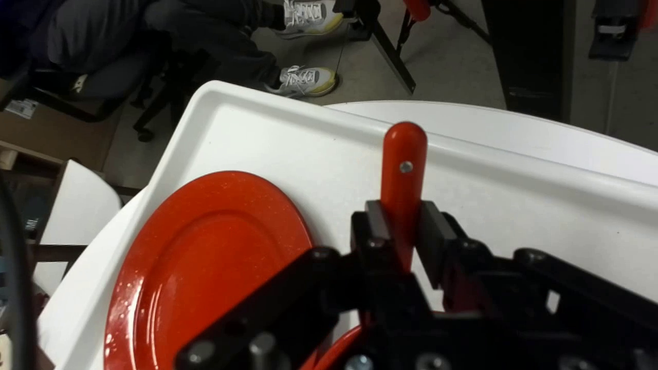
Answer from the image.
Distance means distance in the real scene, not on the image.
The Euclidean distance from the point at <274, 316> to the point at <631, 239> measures 22.5 cm.
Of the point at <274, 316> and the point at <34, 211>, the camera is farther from the point at <34, 211>.
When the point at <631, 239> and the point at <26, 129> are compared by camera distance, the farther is the point at <26, 129>.
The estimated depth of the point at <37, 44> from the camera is 106.2 cm.
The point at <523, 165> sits 23.3 cm from the camera.
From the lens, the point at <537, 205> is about 24.5 cm away.
